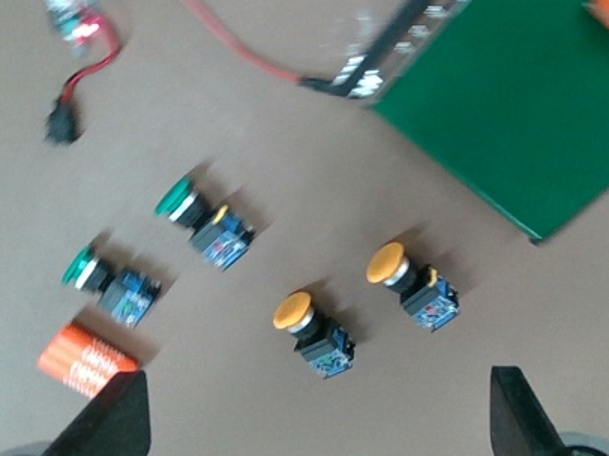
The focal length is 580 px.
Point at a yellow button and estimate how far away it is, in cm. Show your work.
Location: (387, 260)
Endpoints: (369, 280), (402, 246)
Apparent span = √((402 − 369)² + (280 − 246)²) = 47 px
True span ≈ 3.9 cm
Depth = focal length × true span ÷ apparent span = 580 × 3.9 ÷ 47 = 48.1 cm
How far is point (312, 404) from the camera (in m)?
0.58
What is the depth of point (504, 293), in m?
0.50
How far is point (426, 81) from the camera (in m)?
0.36
